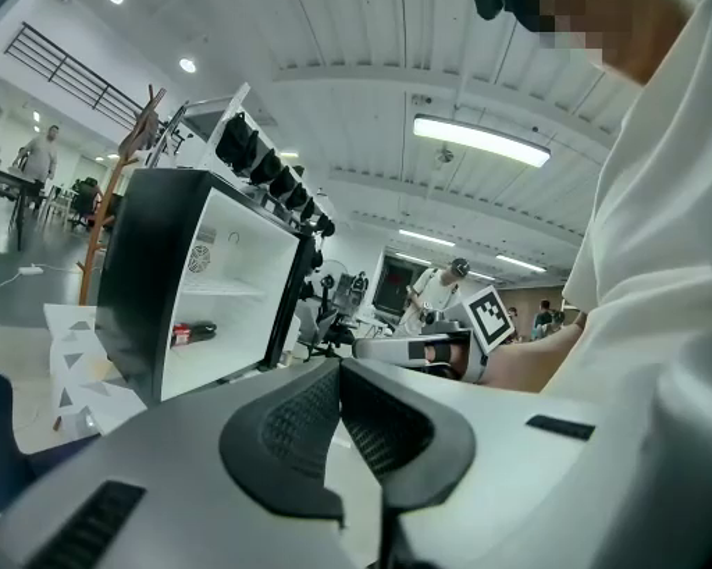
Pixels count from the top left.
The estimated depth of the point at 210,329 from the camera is 57.5 centimeters.
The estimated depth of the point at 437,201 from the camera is 314.0 centimeters.
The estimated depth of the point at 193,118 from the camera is 88.6 centimeters.
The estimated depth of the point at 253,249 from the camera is 65.6 centimeters.
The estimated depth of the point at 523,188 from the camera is 229.7 centimeters.
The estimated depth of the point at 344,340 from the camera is 260.1 centimeters.
